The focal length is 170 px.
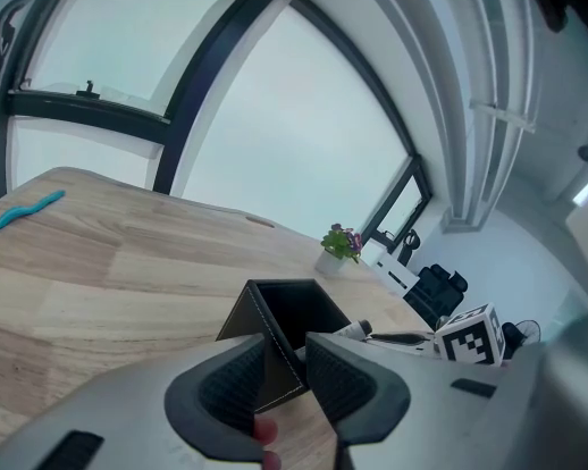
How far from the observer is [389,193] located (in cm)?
150.1

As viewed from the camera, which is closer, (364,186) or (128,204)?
(128,204)

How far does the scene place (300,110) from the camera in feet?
2.68

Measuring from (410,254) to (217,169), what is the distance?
180.9 centimetres

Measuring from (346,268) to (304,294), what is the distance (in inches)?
22.68

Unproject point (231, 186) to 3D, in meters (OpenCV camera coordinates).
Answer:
(-0.331, -0.262, 0.865)

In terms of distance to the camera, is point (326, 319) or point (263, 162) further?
point (263, 162)

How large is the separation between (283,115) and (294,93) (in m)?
0.13

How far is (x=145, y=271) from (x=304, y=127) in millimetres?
986

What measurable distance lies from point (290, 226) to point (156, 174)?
860 mm

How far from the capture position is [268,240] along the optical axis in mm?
521

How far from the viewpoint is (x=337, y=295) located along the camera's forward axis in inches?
17.41

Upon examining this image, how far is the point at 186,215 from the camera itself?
1.268 feet

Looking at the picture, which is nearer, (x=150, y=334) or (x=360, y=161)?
(x=150, y=334)

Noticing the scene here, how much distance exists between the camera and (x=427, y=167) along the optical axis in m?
1.46

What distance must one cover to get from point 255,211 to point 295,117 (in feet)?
1.88

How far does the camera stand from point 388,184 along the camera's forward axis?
1501 mm

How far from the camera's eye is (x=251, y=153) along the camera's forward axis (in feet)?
2.72

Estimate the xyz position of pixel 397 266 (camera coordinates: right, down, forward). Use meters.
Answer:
(0.811, 0.229, 1.216)

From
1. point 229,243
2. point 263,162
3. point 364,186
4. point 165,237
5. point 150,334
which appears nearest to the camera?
point 150,334

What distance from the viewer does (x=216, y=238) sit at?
14.59 inches

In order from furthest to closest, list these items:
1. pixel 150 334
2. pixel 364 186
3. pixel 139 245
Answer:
pixel 364 186 → pixel 139 245 → pixel 150 334

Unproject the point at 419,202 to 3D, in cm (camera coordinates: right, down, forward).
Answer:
(163.6, -44.8, 198.6)
